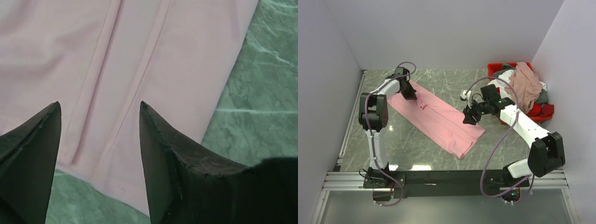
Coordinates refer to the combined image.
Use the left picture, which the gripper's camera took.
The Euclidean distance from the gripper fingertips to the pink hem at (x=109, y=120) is 5 inches.
